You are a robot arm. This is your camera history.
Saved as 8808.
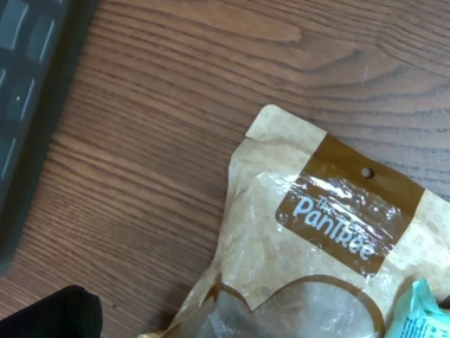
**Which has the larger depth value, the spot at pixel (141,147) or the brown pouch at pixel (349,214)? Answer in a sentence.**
Of the spot at pixel (141,147) and the brown pouch at pixel (349,214), the more remote from the camera is the spot at pixel (141,147).

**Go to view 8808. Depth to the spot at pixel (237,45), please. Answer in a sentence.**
The camera depth at the spot at pixel (237,45) is 256 mm.

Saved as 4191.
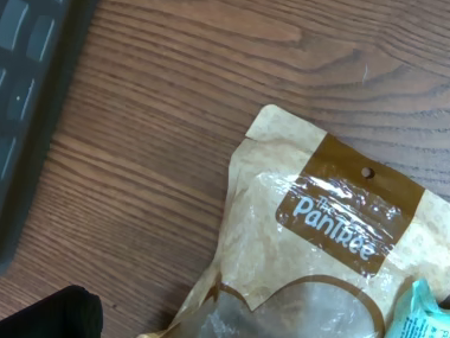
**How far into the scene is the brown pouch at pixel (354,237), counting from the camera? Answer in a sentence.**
The brown pouch at pixel (354,237) lies at roughly 215 mm from the camera.

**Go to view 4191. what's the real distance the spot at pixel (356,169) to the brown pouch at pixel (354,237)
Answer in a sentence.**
The spot at pixel (356,169) and the brown pouch at pixel (354,237) sit about 40 mm from each other.

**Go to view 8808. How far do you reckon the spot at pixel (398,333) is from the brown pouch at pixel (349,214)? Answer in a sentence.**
Measured point to point, the spot at pixel (398,333) and the brown pouch at pixel (349,214) are 70 mm apart.

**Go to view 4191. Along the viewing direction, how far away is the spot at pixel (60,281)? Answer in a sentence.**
The spot at pixel (60,281) has a depth from the camera of 287 mm.

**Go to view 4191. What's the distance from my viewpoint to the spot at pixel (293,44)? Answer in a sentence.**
The depth of the spot at pixel (293,44) is 246 mm.

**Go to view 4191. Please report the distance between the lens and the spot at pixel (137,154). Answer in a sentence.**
The spot at pixel (137,154) appears at a camera distance of 273 mm.

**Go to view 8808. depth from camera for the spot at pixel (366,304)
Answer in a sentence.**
Along the camera's viewing axis, the spot at pixel (366,304) is 213 mm out.

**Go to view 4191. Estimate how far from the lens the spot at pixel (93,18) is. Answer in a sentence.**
The camera depth at the spot at pixel (93,18) is 285 mm.

